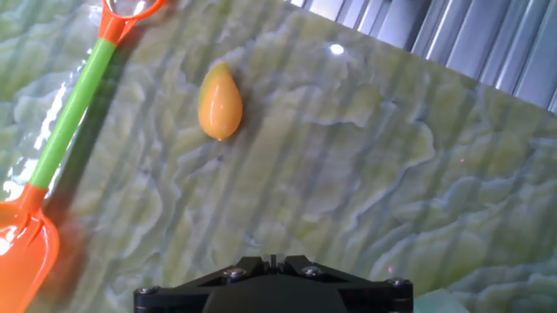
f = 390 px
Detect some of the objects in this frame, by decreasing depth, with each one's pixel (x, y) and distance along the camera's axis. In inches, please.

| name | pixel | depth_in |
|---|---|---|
| orange green toy shovel | [29, 242] | 16.2 |
| orange toy mango | [220, 105] | 15.7 |

